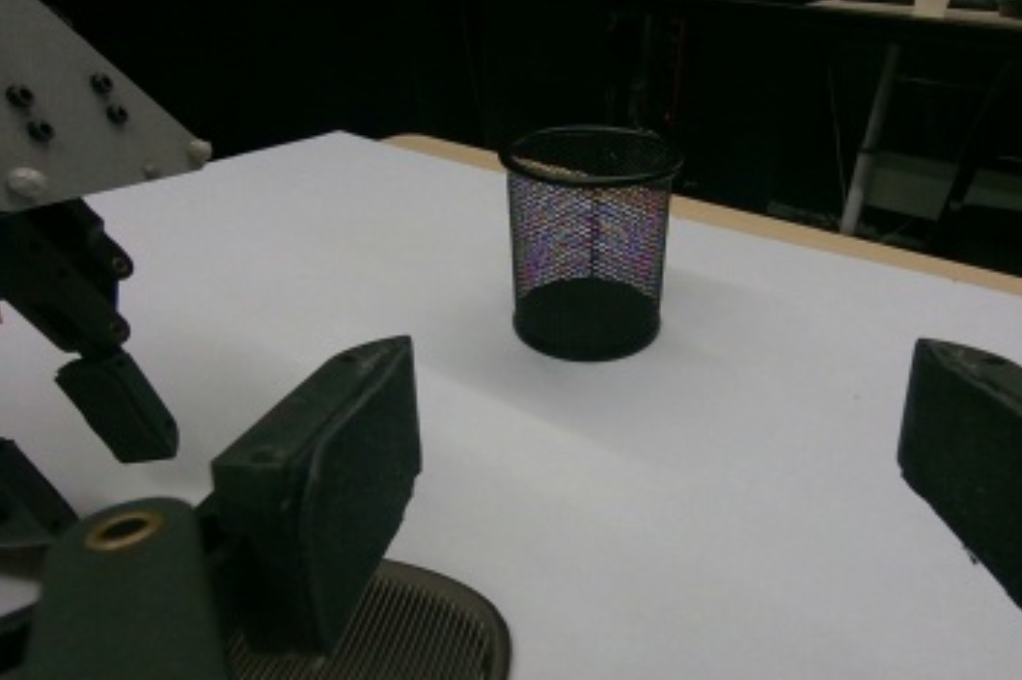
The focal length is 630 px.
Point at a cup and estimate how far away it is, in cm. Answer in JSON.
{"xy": [612, 189], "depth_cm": 27.6}
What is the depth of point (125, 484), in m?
0.24
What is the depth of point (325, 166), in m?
0.57
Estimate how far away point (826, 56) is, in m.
1.87
